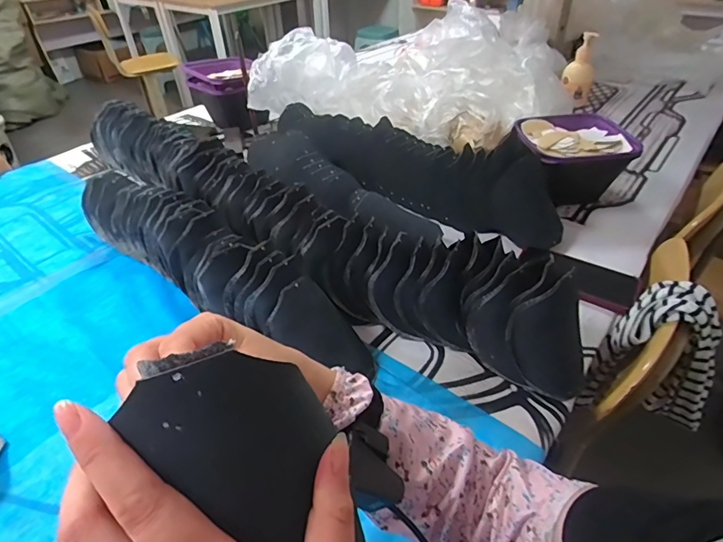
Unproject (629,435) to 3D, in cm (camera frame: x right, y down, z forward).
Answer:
(68.8, 42.4, 116.3)

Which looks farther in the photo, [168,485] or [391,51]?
[391,51]

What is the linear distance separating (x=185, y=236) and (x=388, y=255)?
268 mm

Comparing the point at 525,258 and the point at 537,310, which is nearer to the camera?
the point at 537,310

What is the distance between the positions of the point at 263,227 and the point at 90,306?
0.920ft

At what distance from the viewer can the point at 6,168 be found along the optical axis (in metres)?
1.025

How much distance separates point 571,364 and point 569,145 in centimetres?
40.0

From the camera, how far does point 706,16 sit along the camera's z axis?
118.4 centimetres

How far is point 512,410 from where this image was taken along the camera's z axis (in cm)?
50.6

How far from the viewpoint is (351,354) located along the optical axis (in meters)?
0.540

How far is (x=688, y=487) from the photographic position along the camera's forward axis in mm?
1119

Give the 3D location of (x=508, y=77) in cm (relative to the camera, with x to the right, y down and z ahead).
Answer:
(29.1, -38.2, 89.4)

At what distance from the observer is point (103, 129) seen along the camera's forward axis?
959mm

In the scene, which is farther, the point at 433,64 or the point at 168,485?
the point at 433,64

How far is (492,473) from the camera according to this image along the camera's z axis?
1.185 ft

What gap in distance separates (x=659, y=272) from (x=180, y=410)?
71.4cm

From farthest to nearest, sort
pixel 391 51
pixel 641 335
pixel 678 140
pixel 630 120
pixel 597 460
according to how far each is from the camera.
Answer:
pixel 391 51 > pixel 597 460 > pixel 630 120 > pixel 678 140 > pixel 641 335

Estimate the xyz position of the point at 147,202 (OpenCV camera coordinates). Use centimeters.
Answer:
(-32.0, -10.3, 67.8)

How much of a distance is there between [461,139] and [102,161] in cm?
79.9

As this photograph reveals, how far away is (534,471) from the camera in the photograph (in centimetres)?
35.4

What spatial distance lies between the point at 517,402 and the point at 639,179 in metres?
0.535

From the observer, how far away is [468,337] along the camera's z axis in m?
0.544

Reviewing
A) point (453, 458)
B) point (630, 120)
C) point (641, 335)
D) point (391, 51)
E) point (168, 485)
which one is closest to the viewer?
point (168, 485)
